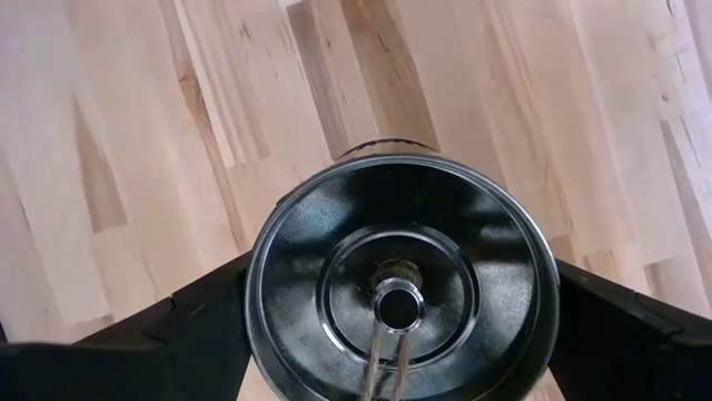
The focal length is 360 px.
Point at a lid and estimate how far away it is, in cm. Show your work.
Pixel: (406, 211)
Endpoints: (248, 277), (556, 277)
Size in pixels = 556 - 248 = 308 px
Actual size ≈ 7.3 cm
Depth = focal length × actual size / size in pixels = 360 × 7.3 / 308 = 8.5 cm
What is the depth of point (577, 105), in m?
0.300
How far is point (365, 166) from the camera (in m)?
0.078
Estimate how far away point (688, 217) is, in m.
0.301
